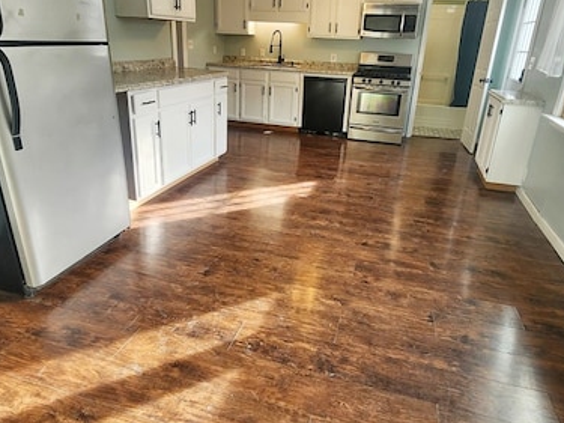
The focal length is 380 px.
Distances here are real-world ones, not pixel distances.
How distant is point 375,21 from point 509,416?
16.2 ft

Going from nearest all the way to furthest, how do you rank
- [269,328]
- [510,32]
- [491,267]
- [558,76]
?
1. [269,328]
2. [491,267]
3. [558,76]
4. [510,32]

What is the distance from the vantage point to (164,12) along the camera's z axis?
3.17 m

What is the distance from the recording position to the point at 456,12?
626 cm

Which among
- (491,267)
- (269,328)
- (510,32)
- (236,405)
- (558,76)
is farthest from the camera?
(510,32)

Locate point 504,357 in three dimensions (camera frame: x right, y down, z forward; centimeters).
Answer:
(99, 64, 173)

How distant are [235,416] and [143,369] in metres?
0.44

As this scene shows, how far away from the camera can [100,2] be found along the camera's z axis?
196 cm

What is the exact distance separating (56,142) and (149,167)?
1.08 metres

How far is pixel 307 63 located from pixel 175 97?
3.21 meters

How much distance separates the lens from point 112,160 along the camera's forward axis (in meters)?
2.29

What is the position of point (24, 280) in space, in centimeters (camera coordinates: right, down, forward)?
(-128, 34, 192)

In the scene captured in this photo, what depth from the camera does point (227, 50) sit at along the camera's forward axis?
5.94 m

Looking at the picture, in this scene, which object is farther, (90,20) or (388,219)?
(388,219)

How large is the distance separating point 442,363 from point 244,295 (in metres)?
0.99

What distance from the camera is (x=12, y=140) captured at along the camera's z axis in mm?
1651

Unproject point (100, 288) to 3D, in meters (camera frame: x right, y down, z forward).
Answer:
(-0.97, 0.40, 2.06)

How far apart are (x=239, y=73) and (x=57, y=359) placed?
15.2 ft

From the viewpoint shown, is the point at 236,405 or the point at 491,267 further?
the point at 491,267

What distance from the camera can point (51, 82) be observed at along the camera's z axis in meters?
1.78

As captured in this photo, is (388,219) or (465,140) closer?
(388,219)

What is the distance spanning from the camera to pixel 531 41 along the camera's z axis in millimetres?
3794

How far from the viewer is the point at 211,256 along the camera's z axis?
239cm
